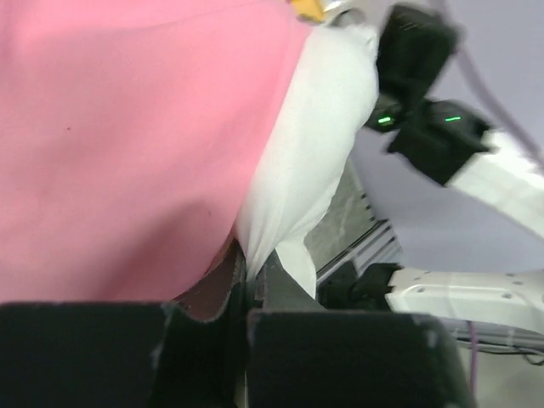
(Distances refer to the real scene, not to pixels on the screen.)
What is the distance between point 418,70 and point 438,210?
0.490 meters

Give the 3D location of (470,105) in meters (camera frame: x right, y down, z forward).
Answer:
(0.372, -0.187, 0.613)

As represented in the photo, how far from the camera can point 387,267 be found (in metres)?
0.535

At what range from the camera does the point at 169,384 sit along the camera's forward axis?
0.038m

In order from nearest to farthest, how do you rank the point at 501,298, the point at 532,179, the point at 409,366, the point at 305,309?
the point at 409,366 < the point at 305,309 < the point at 532,179 < the point at 501,298

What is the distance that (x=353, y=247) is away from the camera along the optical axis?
2.316 ft

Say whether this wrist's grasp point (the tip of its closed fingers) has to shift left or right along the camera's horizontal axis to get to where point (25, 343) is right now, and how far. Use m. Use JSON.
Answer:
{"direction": "left", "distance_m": 0.018}

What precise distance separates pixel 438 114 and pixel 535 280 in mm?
235

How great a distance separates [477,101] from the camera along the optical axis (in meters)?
0.604

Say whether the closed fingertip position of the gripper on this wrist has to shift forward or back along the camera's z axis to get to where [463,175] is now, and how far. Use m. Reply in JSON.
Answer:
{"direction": "forward", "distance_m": 0.179}

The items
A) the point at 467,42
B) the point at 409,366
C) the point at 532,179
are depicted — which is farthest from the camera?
the point at 467,42

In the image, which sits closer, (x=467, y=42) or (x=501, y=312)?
(x=501, y=312)

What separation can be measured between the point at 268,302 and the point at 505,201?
0.337 m

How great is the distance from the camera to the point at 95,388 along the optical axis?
0.029 m

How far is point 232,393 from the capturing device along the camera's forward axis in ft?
0.240

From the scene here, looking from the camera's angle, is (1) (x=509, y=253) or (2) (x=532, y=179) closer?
(2) (x=532, y=179)

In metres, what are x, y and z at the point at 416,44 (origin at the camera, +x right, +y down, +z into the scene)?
(0.129, -0.143, 0.292)

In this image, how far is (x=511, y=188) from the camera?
31.4cm

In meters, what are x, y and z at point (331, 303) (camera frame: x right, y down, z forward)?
(0.104, 0.169, 0.575)

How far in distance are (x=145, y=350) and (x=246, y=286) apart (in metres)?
0.061

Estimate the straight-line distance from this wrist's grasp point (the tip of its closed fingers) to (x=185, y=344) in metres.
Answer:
0.106

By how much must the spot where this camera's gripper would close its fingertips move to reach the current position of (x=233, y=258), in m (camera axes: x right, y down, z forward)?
(-0.007, 0.000, -0.034)

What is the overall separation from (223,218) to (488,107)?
646 millimetres

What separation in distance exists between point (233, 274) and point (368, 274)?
48.0 centimetres

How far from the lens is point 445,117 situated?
0.326m

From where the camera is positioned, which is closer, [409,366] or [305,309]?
[409,366]

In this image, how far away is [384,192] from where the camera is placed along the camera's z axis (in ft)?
2.582
